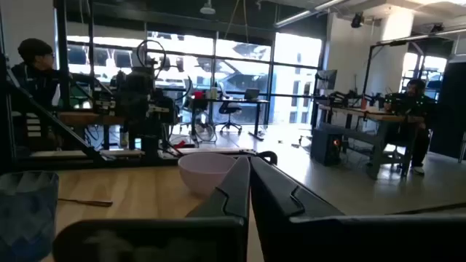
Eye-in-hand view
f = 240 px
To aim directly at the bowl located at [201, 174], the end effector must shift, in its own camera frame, down.
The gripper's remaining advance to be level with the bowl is 0.355 meters.
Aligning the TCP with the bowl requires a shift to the left.
